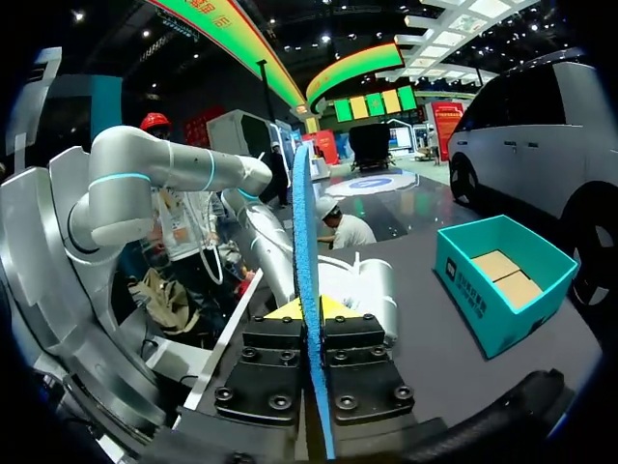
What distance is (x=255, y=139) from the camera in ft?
17.422

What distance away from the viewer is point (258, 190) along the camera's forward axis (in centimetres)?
56.6

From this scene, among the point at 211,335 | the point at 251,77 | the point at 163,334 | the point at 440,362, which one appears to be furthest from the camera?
the point at 251,77

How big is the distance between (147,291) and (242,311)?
112.6 centimetres

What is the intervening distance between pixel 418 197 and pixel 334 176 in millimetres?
3791

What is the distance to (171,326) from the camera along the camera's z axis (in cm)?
101.0

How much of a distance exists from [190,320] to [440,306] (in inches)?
63.76

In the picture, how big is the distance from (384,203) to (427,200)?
2.985 ft

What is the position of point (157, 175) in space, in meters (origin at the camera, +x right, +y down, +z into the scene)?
(-0.272, -0.083, 0.276)

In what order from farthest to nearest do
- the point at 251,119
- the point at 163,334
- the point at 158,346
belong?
the point at 251,119 > the point at 163,334 > the point at 158,346

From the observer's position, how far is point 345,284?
14.89 inches

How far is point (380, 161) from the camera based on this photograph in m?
6.748

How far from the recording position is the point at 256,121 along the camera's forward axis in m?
5.470

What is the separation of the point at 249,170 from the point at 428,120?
8.182 m

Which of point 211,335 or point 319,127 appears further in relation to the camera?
point 319,127

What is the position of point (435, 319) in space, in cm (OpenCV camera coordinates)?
(29.6, 23.3, 39.1)

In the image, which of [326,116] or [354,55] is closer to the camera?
[354,55]

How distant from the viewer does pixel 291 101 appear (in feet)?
24.856

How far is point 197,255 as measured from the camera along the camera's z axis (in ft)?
3.806

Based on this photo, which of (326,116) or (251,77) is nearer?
(251,77)

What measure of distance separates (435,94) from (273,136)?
699.4cm

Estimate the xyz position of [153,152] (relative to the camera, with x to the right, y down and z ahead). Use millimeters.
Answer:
(-271, -119, 253)

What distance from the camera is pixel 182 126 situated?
18.520ft
